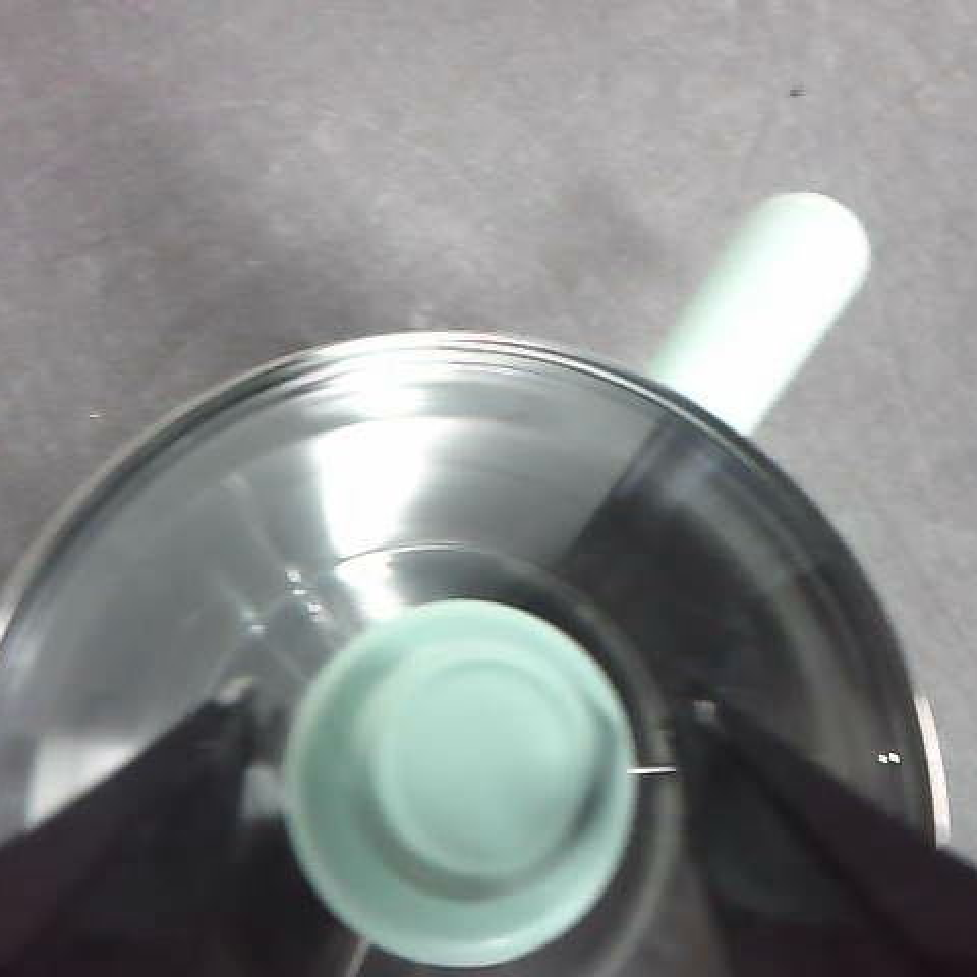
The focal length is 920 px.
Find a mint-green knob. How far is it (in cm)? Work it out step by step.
Pixel: (458, 809)
Opposite edges: (324, 902), (600, 668)
Size in the image = √((600 - 324)² + (902 - 668)²) = 362 px
True size ≈ 4.7 cm
Depth = focal length · true size / size in the image = 920 · 4.7 / 362 = 11.9 cm
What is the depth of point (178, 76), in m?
0.367
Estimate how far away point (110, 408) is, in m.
0.320
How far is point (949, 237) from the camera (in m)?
0.368
